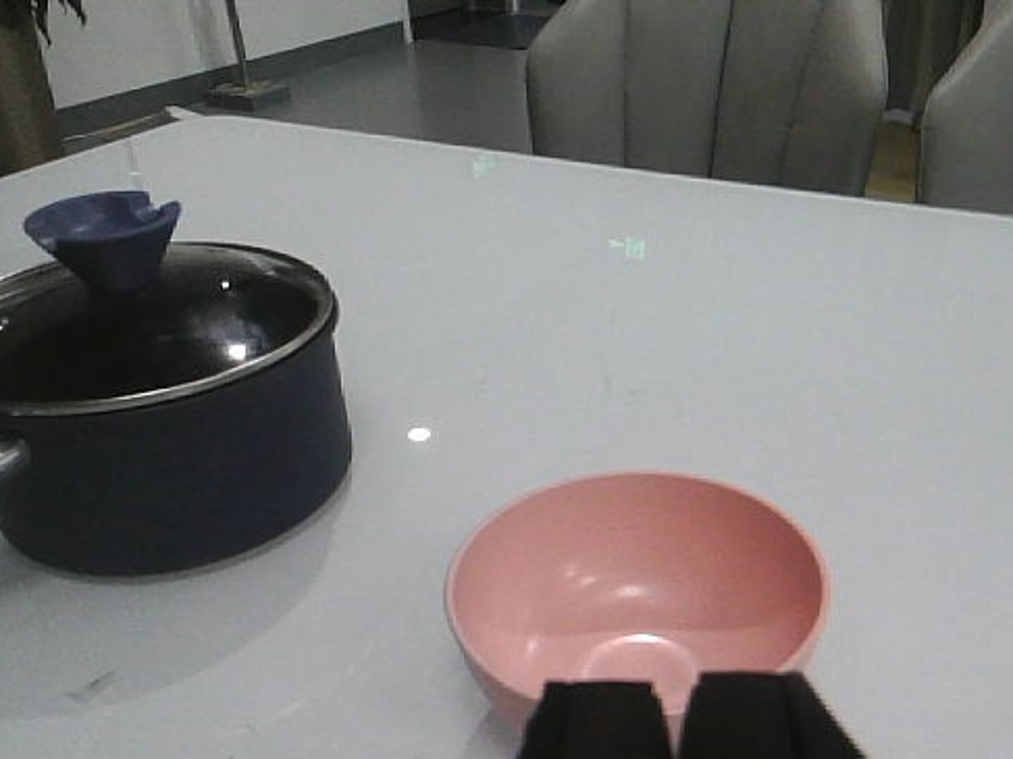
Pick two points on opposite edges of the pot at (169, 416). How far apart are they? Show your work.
True span ≈ 13.4 cm
Opposite edges: (151, 284), (181, 569)
Span in pixels = √((181 - 151)² + (569 - 284)²) = 287 px
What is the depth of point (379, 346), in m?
0.65
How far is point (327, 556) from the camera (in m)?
0.47
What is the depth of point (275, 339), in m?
0.48
